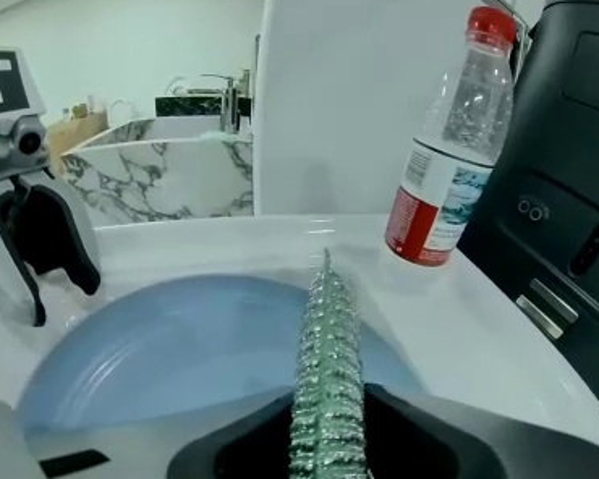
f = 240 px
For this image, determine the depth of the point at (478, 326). 164 mm
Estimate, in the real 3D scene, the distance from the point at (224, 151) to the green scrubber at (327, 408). 580 mm
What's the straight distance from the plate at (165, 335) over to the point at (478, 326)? 250 mm
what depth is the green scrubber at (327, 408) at 60 mm
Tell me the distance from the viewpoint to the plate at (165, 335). 166 mm
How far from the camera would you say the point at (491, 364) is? 137 mm
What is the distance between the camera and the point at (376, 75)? 248 mm
